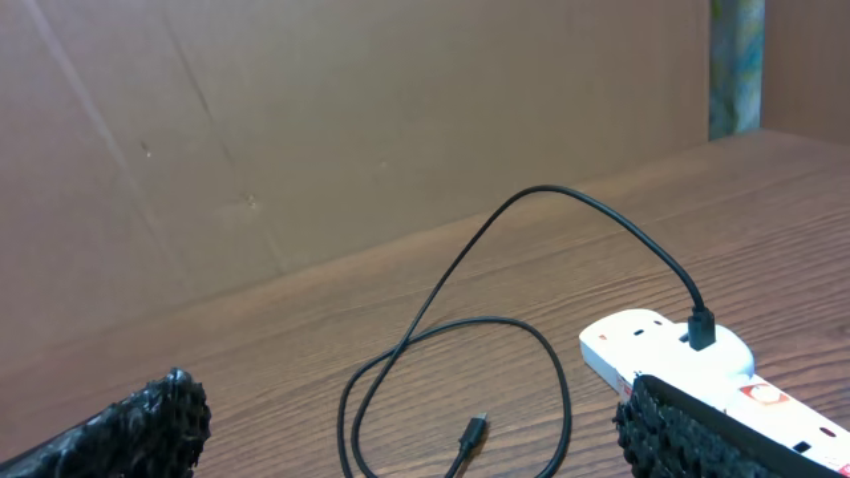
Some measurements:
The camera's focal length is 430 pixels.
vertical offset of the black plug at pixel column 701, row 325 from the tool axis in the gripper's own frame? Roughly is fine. Down: 7cm.
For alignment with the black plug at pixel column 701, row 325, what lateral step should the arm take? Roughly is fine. Right: 16cm.
